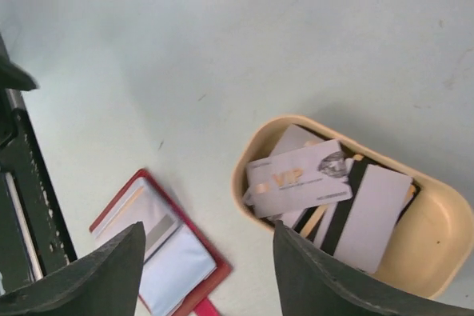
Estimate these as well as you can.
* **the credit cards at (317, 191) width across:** 0.055 meters.
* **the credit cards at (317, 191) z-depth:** 0.302 meters.
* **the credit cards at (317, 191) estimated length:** 0.094 meters.
